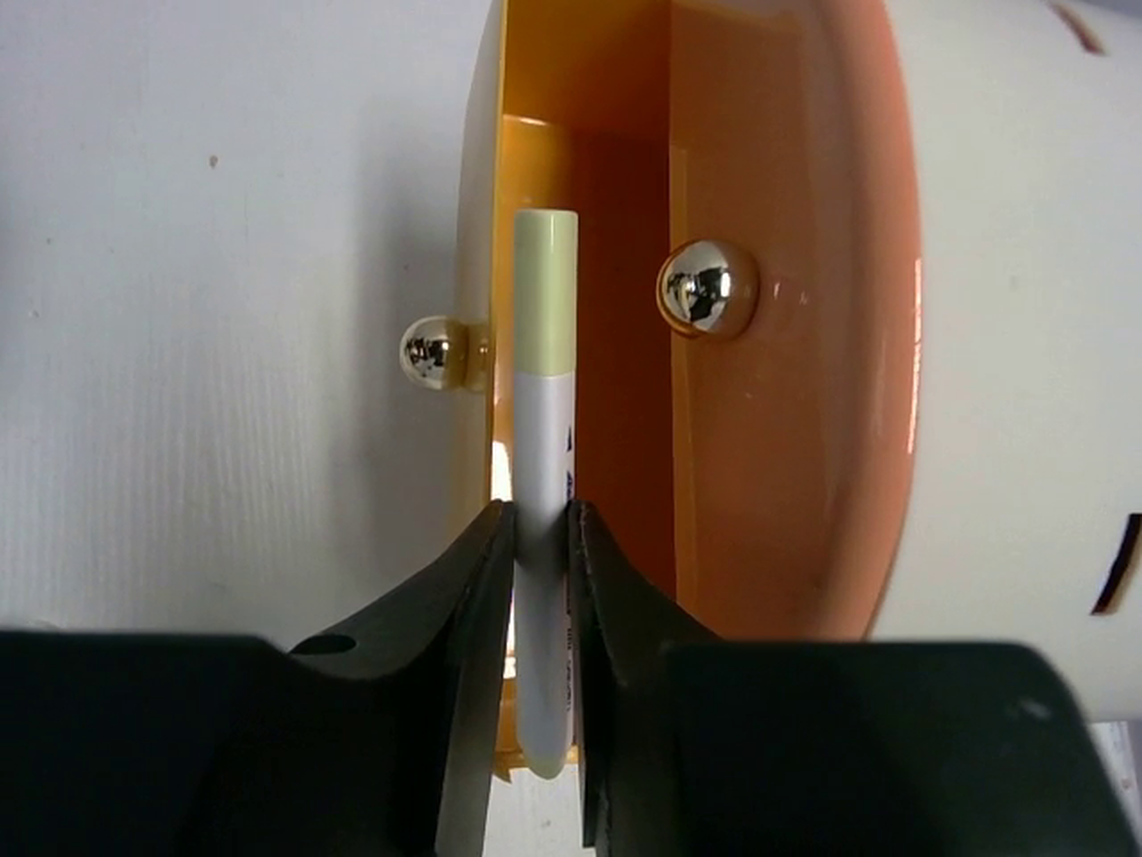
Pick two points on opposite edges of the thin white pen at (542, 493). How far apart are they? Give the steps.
Real span ≈ 1.2 cm
Edge pixels: (513, 493), (572, 493)
Apparent span = 572 − 513 = 59 px
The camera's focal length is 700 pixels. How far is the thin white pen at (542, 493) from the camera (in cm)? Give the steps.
Distance from the camera = focal length × real span ÷ apparent span = 700 × 1.2 ÷ 59 = 14.2 cm
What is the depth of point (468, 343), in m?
0.205
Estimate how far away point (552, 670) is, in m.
0.144
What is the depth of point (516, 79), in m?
0.234
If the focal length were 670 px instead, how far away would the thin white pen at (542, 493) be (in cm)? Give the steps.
Distance from the camera = focal length × real span ÷ apparent span = 670 × 1.2 ÷ 59 = 13.6 cm
